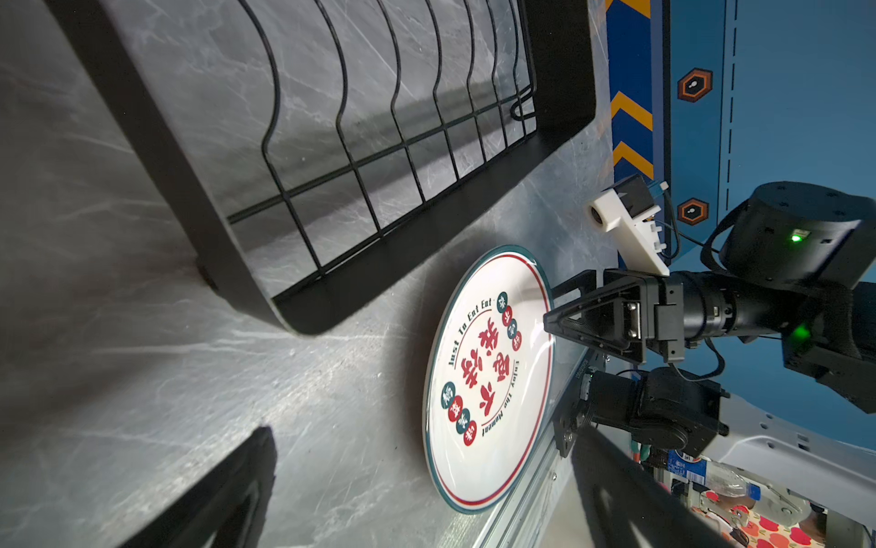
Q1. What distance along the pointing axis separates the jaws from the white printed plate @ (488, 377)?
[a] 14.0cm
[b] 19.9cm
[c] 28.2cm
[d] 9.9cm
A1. a

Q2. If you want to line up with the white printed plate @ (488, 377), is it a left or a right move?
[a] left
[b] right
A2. b

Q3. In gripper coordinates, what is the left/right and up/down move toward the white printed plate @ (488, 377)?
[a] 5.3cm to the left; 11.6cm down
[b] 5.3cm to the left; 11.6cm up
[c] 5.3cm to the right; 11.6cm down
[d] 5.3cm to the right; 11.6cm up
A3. c

